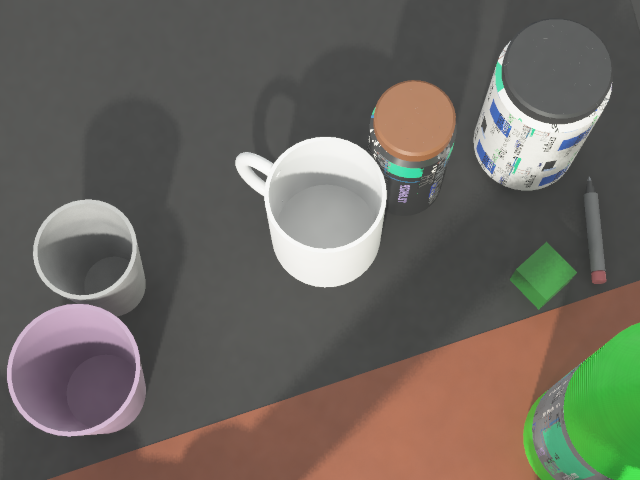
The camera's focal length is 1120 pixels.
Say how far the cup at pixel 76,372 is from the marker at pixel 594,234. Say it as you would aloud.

Forty-two centimetres

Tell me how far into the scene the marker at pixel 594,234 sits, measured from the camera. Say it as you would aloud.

Eighty-nine centimetres

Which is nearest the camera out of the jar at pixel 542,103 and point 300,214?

The jar at pixel 542,103

